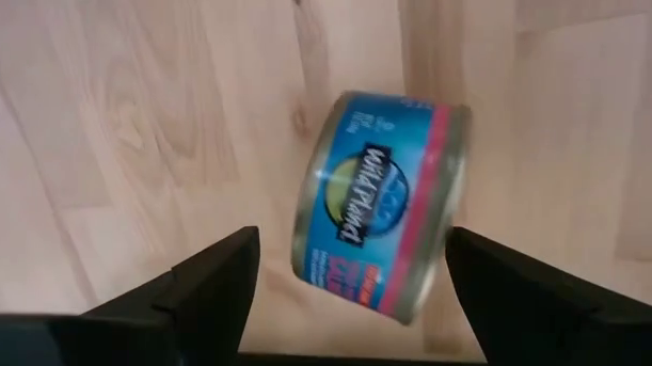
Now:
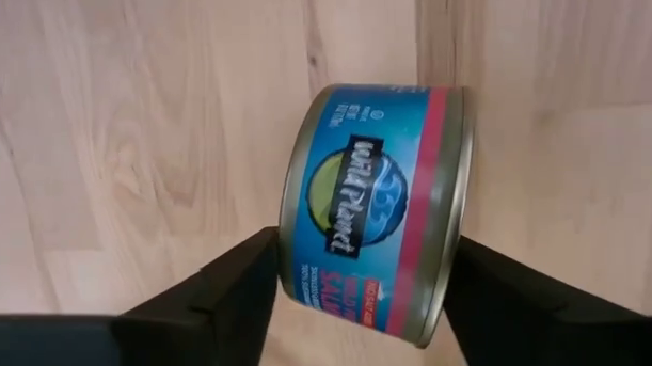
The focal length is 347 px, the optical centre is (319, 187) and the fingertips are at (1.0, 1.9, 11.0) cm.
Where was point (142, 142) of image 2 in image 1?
[140, 96]
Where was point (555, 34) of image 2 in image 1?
out of view
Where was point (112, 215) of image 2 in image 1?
[119, 171]
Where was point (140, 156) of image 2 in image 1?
[139, 111]
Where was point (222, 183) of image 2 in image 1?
[220, 131]
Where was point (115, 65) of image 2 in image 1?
[106, 21]
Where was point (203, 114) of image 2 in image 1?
[195, 65]
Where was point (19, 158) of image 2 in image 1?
[25, 123]
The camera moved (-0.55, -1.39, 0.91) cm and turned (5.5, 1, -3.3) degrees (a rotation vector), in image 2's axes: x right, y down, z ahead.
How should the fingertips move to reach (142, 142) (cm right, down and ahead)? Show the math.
In image 1: (140, 96)
Lens distortion: small
With the camera's turn undone = (140, 96) rotated by (-5.5, -1, 3.3) degrees = (141, 120)
Parallax in y = 120 − 142 = -22 px
Pixels from centre = 120 − 187 = -67 px
Depth = (focal length × move down − pixels from centre × move ahead) ÷ parallax = (347 × (-1.39) − (-67) × 0.91) ÷ (-22) = (-482.33 − (-60.97)) ÷ (-22) = -421.36 ÷ (-22) = 19.2 cm
Right of the camera = (x − centre x) × depth ÷ focal length = (142 − 319) × 19.2 ÷ 347 = -9.8 cm
Down from the camera = (y − centre y) × depth ÷ focal length = (142 − 187) × 19.2 ÷ 347 = -2.5 cm
From the fingertips = (right, down, depth) − fingertips = (-9.8, -2.5, 19.2) − (1.0, 1.9, 11.0) = (-10.8, -4.4, 8.2) cm
Between the fingers? no
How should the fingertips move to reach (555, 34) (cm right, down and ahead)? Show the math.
In image 1: out of view, so can't triangulate
Depth ≈ 13.8 cm
Right of the camera ≈ 9.5 cm
Down from the camera ≈ -6.2 cm
From the fingertips = (right, down, depth) − fingertips = (9.5, -6.2, 13.8) − (1.0, 1.9, 11.0) = (8.5, -8.1, 2.8) cm
Between the fingers? no
